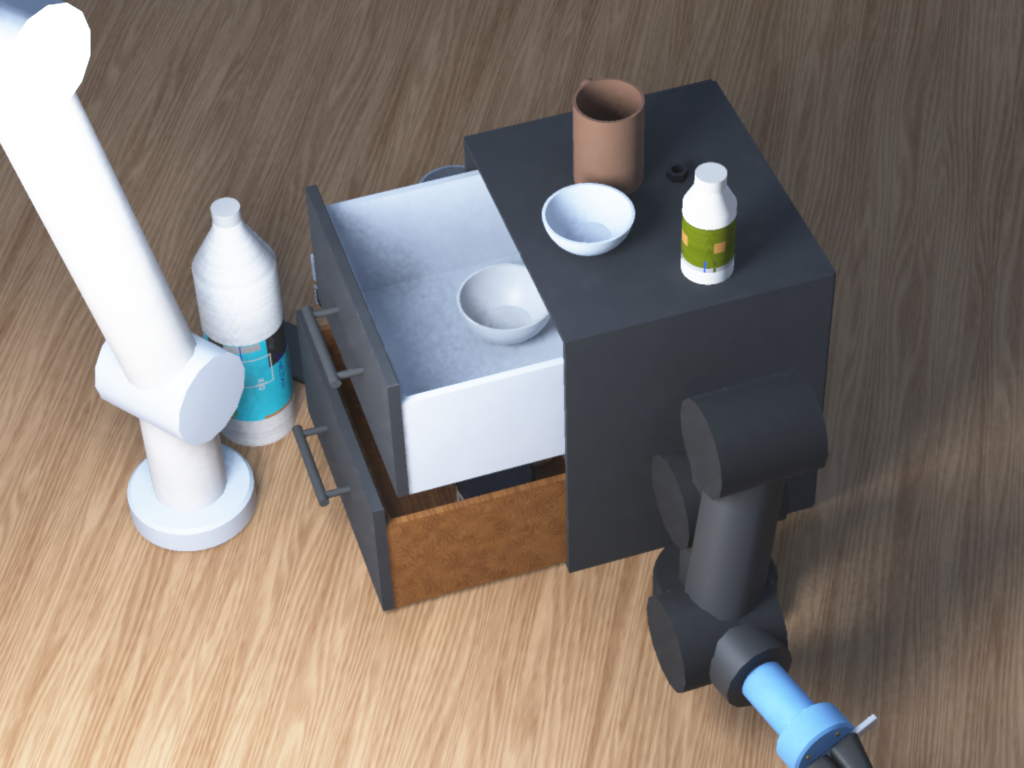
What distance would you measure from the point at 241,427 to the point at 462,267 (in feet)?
0.987

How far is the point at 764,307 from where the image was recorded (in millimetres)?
2295

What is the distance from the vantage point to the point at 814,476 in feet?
8.204

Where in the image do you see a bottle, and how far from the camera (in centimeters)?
(246, 323), 248.8 centimeters

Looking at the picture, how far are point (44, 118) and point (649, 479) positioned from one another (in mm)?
737

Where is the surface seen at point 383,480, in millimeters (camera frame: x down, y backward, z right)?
(104, -2568, -138)

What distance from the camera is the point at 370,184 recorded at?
9.588 ft

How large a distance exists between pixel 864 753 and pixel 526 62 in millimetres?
1237

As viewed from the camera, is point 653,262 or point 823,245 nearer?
point 653,262

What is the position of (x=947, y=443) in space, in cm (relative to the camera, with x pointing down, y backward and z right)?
(6.5, -259.4, 47.4)

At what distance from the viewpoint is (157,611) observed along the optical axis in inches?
96.92

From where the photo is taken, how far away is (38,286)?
9.224 feet

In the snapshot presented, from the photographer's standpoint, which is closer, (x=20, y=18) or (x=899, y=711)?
(x=20, y=18)

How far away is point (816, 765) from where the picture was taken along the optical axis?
2.147 meters

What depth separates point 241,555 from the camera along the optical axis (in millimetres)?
2512

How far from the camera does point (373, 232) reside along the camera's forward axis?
248.0 cm

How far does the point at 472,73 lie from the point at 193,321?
1.805 feet

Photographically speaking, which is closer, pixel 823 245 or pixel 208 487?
pixel 208 487
